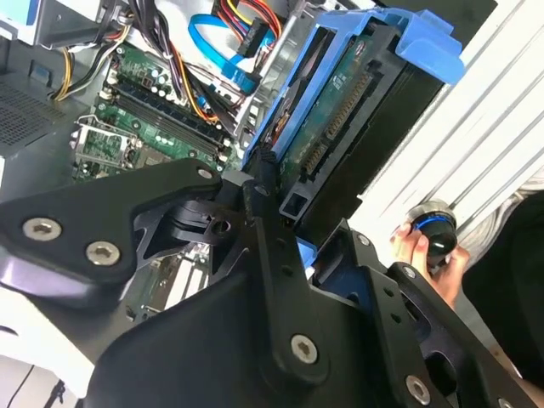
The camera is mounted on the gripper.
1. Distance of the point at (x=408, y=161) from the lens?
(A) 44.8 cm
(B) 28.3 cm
(A) 44.8 cm
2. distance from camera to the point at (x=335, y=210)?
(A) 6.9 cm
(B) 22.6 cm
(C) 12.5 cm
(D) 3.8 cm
(C) 12.5 cm
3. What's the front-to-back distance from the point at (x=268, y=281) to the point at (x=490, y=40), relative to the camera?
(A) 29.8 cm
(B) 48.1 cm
(A) 29.8 cm
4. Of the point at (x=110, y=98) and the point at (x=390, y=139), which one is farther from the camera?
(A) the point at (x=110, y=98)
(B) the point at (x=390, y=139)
(A) the point at (x=110, y=98)
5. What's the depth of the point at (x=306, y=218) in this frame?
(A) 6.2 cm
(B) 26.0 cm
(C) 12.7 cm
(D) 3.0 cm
(C) 12.7 cm
